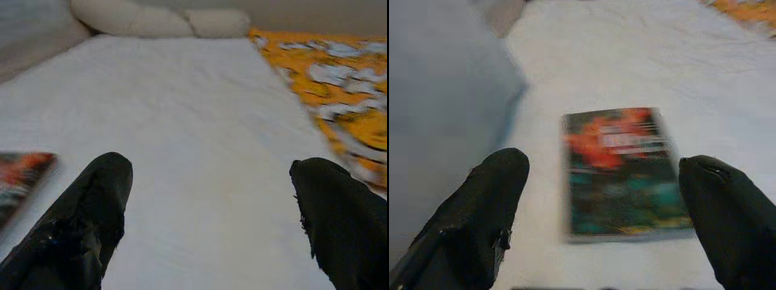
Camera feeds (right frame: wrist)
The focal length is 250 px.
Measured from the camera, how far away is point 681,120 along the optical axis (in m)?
0.390

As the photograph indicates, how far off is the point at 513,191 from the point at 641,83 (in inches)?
17.16

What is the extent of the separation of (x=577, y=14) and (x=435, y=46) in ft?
2.358

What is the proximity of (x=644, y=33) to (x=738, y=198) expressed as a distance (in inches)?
28.05

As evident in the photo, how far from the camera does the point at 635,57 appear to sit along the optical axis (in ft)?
1.872

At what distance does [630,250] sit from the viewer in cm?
24.5

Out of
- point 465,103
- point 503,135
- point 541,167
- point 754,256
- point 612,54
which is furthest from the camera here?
point 612,54

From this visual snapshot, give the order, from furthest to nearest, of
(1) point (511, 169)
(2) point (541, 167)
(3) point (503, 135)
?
(3) point (503, 135), (2) point (541, 167), (1) point (511, 169)

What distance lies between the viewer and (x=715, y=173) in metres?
0.078

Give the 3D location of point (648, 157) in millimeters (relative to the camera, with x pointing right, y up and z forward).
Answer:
(81, -15, 317)

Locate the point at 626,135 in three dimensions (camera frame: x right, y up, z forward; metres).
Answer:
(0.058, 0.014, 0.346)

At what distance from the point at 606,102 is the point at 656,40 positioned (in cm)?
33.9

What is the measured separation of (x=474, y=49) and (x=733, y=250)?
0.988 feet

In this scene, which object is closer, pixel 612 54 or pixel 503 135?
pixel 503 135

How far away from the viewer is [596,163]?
1.027 ft

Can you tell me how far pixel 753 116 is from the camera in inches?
15.69

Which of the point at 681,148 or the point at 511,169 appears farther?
the point at 681,148

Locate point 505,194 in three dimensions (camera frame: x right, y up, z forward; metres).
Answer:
(-0.025, -0.016, 0.079)

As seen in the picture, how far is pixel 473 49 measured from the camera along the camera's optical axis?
0.276 meters

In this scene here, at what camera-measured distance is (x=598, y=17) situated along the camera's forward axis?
81.1 centimetres

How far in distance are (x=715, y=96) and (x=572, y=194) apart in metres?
0.331

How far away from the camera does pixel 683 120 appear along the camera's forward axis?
1.284 ft

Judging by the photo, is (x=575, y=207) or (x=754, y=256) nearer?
(x=754, y=256)
